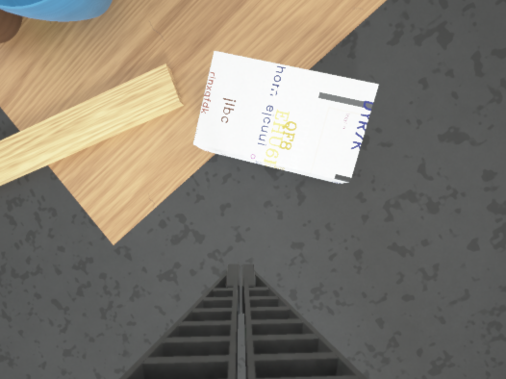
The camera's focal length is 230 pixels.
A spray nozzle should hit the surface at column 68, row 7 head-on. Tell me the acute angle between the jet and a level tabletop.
23°
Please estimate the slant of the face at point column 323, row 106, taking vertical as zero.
90°
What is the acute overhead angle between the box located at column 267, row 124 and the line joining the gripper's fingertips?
15°
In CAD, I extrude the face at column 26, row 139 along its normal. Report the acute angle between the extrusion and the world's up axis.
0°
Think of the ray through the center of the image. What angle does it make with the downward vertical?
5°
